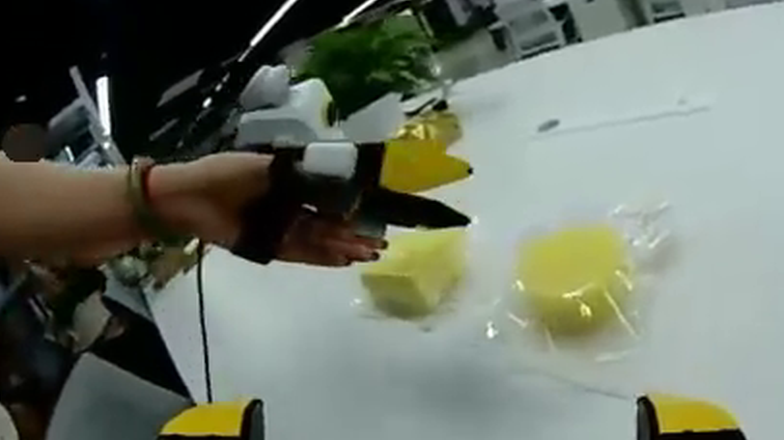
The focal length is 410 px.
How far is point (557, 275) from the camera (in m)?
0.266
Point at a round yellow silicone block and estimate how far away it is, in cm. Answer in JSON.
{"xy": [576, 278], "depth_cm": 25.4}
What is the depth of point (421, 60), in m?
0.903
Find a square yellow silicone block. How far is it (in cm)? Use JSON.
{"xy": [412, 273], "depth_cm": 35.4}
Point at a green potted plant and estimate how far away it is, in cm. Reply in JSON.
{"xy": [360, 68], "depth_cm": 80.9}
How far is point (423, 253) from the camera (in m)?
0.374
